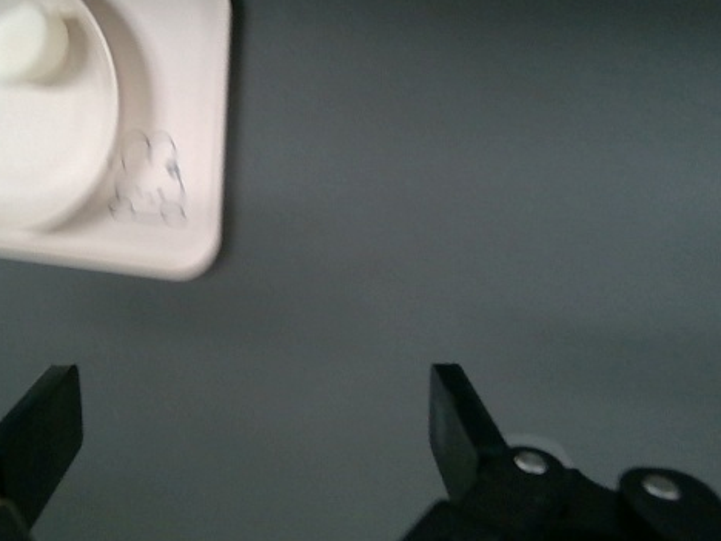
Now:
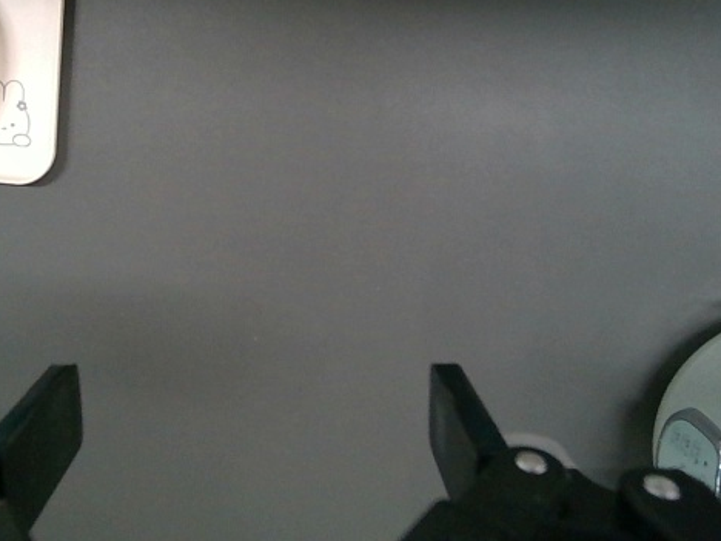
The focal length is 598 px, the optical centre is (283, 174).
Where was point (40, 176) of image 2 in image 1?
[202, 270]
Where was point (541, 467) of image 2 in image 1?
on the gripper
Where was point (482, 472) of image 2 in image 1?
on the gripper
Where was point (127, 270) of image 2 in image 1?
[314, 389]
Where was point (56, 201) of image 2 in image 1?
[220, 295]
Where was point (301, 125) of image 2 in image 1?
[573, 204]
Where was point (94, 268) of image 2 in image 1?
[271, 384]
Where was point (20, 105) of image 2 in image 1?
[171, 168]
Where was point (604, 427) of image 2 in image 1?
out of view
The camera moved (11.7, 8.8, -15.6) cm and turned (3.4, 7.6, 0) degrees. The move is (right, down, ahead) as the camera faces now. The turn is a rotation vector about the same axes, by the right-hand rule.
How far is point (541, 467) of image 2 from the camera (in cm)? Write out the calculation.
In image 1: it moves with the camera, so can't triangulate
Depth by eye ≈ 10.1 cm
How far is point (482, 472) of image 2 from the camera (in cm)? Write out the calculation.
In image 1: it moves with the camera, so can't triangulate
Depth by eye ≈ 10.6 cm
